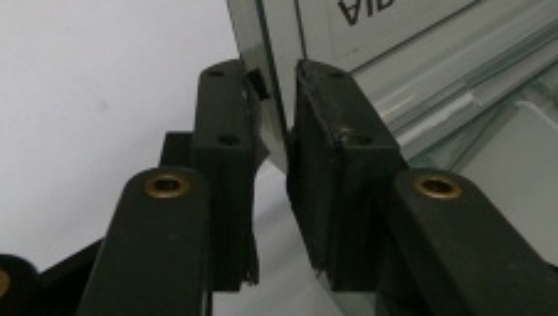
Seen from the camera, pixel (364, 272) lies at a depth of 89 mm.
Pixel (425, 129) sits 105 mm from the camera.
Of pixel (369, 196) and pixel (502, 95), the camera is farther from pixel (502, 95).
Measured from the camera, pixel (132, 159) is 148 mm away.
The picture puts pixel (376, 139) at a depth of 79 mm.
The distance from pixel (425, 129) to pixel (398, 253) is 34 mm.
